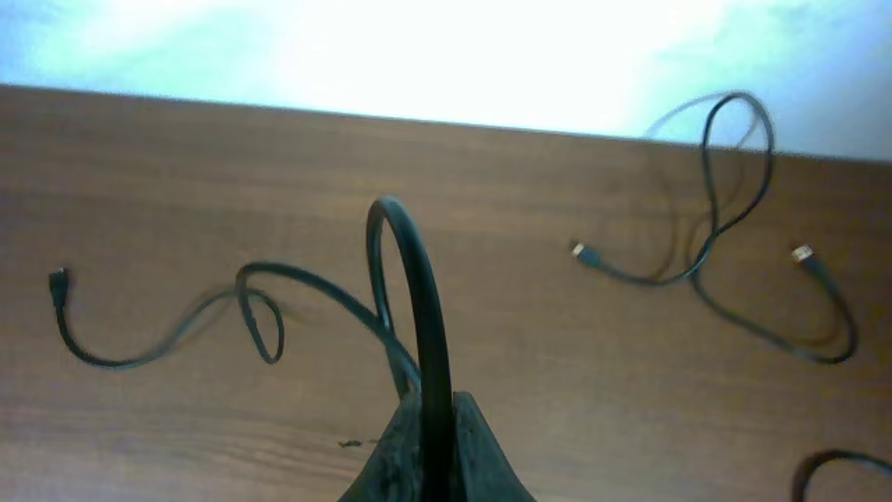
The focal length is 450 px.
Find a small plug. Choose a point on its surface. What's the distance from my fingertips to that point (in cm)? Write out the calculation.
Where the fingertips would meet: pixel (441, 416), depth ≈ 9.5 cm
Small plug: pixel (60, 280), depth ≈ 50.7 cm
Ahead = object depth - fingertip depth = 50.7 - 9.5 = 41.2 cm
Right of the fingertips ≈ -43.1 cm
Down from the fingertips ≈ 0.0 cm
Total distance = √(ahead² + right² + down²) = √(41.2² + (-43.1)² + 0.0²) = 59.6 cm
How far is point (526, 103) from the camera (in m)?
0.538
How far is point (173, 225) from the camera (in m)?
0.536
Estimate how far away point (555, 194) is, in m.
0.546
